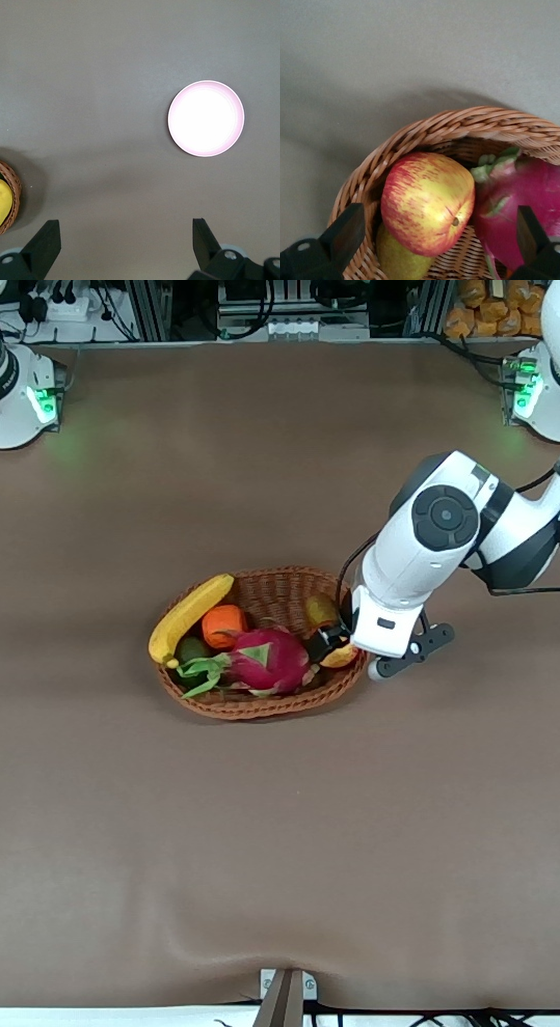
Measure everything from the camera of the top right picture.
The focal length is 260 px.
fingertip-to-green-yellow pear at (399, 264) distance	0.091 m
fingertip-to-apple at (428, 203) distance	0.015 m
